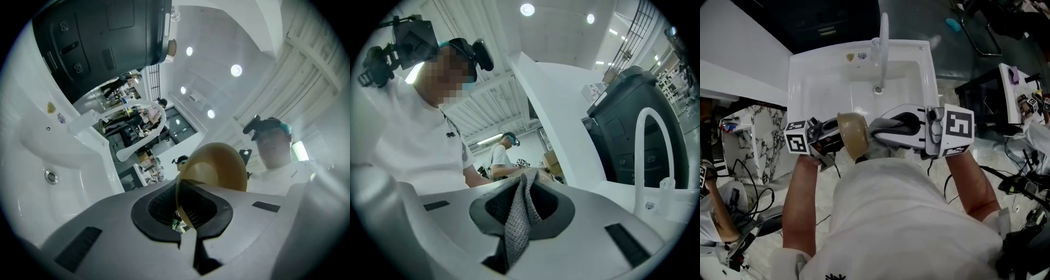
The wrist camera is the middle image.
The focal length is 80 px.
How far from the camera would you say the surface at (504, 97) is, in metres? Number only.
2.12
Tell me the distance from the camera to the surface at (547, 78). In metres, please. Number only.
0.69
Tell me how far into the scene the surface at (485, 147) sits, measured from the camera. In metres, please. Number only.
3.80
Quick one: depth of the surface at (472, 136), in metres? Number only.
3.14
